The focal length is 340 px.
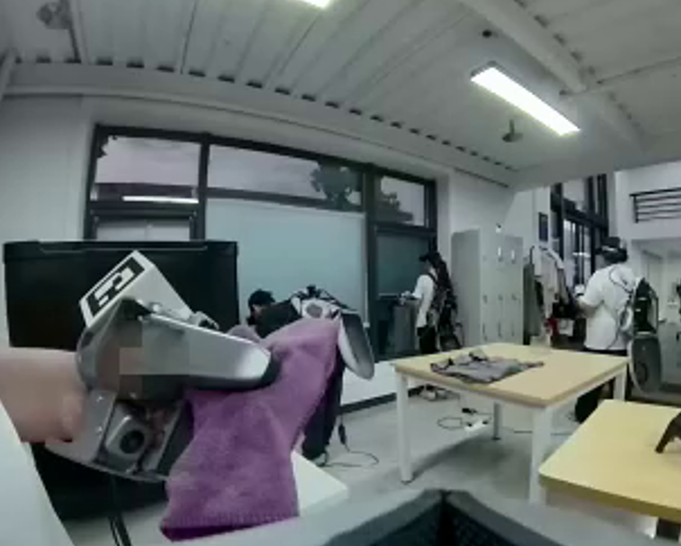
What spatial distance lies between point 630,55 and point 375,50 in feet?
4.885

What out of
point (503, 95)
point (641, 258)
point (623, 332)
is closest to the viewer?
point (623, 332)

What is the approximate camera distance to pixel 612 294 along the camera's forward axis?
59.58 inches

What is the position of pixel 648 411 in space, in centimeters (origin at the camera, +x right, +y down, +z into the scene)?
(78.6, 35.0, 59.9)

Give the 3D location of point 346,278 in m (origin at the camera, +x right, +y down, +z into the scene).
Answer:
(0.045, 0.046, 2.971)

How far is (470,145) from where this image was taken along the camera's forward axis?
9.986 ft

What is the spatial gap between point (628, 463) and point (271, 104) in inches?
106.74

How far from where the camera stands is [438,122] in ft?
8.863

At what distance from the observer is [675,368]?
203.0cm

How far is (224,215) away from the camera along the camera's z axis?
101.64 inches

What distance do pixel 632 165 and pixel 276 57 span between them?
2.993 metres

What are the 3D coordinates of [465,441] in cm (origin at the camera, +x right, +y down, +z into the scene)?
(72.8, 102.7, 181.1)

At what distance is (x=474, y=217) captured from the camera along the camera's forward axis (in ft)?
10.865

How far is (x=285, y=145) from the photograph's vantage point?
276.5 cm

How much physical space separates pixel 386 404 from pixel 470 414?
2.395 feet

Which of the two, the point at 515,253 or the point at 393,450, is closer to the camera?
the point at 393,450

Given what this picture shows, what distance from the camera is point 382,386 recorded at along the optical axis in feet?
9.084

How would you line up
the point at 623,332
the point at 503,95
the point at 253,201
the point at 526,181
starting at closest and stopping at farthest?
the point at 623,332 → the point at 503,95 → the point at 253,201 → the point at 526,181

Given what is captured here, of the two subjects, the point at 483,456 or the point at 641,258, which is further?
the point at 641,258

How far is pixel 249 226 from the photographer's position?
8.732 ft

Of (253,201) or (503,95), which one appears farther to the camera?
(253,201)

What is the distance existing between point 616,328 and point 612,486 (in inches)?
62.10

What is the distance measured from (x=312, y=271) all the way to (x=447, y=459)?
1.780 metres
